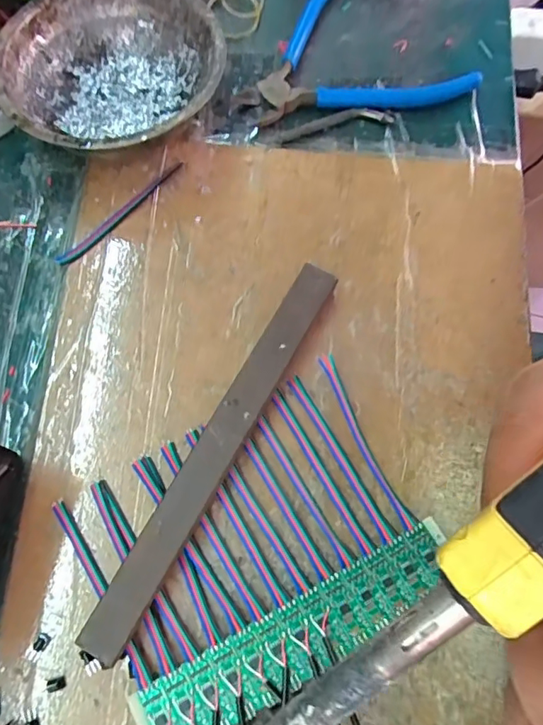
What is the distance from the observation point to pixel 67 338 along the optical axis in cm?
27.1

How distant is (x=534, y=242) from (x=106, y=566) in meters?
1.026

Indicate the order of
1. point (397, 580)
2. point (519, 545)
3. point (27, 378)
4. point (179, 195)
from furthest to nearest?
point (179, 195) → point (27, 378) → point (397, 580) → point (519, 545)

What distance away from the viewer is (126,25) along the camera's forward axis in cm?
33.4

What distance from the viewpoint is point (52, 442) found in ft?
0.824

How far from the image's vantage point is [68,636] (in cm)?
21.9

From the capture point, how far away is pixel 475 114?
1.130ft

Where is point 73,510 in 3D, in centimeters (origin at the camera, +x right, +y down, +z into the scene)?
(-9.9, 7.4, 24.1)

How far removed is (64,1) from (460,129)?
251mm

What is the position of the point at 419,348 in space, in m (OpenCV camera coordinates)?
(0.080, -0.007, 0.286)

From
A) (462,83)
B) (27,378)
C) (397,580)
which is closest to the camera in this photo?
(397,580)

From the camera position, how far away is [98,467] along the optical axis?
0.249 meters

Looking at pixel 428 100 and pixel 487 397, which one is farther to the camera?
pixel 428 100

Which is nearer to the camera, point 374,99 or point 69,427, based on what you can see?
point 69,427

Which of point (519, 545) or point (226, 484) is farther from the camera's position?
point (226, 484)

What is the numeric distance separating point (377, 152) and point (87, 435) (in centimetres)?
24.3

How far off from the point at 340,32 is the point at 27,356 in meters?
0.295

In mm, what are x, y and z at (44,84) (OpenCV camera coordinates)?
(-140, -169, 320)

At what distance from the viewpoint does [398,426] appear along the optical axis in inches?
10.57

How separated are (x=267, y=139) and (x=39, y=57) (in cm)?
14.6

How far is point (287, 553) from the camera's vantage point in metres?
0.240

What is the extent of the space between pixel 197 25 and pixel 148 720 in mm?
370

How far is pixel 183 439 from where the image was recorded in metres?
0.257
